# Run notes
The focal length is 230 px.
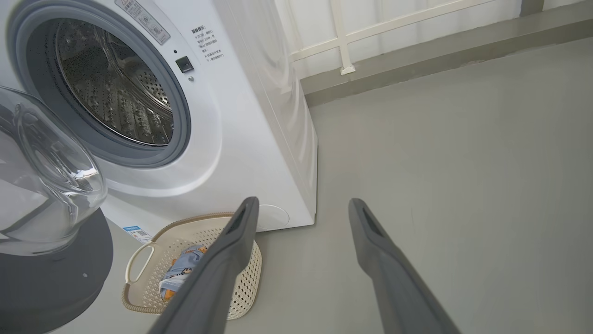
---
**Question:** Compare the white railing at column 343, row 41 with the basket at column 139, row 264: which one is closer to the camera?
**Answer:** The basket

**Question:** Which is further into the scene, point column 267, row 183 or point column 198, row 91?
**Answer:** Point column 267, row 183

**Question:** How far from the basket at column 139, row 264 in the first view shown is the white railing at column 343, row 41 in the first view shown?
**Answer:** 111.9 cm

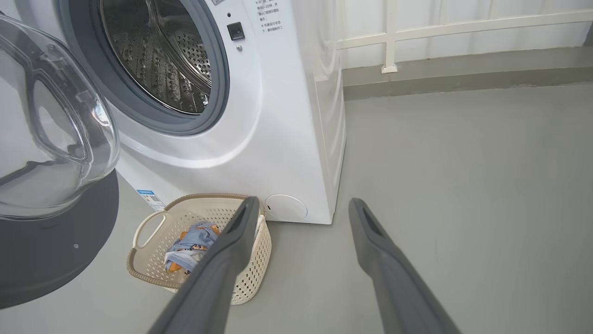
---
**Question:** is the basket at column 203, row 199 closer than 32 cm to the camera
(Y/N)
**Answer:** N

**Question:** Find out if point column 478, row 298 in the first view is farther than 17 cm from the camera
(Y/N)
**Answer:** Y

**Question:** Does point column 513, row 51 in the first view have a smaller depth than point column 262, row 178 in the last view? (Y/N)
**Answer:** N

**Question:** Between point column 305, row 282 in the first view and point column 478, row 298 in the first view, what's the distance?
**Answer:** 31.5 cm

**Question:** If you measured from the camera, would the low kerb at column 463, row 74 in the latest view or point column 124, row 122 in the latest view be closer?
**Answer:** Point column 124, row 122 in the latest view

